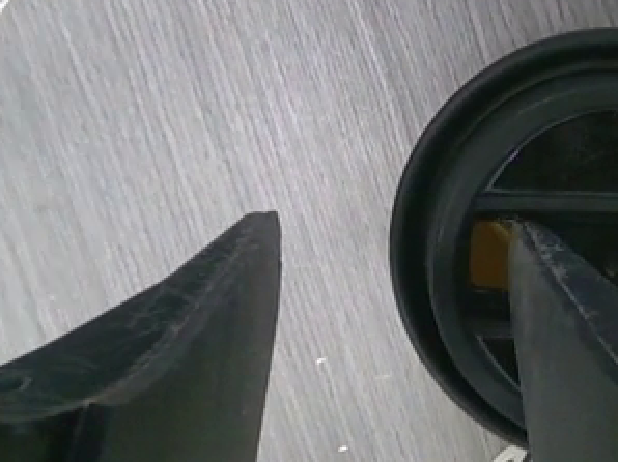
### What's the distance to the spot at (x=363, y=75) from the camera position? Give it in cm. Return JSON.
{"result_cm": 27.2}

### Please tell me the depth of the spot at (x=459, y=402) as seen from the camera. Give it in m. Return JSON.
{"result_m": 0.161}

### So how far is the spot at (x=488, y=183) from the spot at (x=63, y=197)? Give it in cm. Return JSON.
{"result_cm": 20.1}

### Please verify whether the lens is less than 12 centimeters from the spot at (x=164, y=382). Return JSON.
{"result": true}

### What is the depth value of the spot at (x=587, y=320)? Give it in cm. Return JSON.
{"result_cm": 9.2}

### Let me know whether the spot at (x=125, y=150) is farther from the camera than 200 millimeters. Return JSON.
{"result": true}

